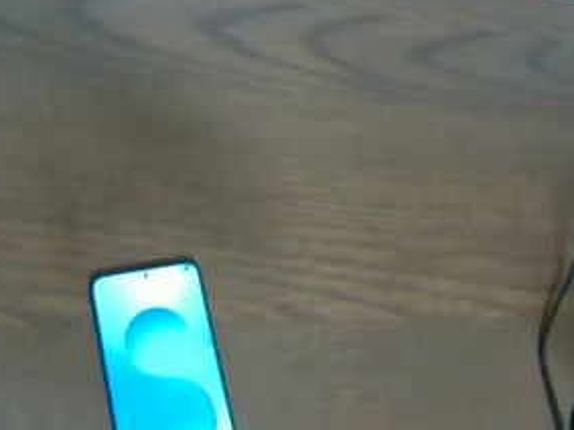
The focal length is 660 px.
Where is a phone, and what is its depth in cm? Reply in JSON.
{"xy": [169, 400], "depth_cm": 42.3}
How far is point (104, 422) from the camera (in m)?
0.42
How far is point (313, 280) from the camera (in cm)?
49.6
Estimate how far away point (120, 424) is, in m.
0.41
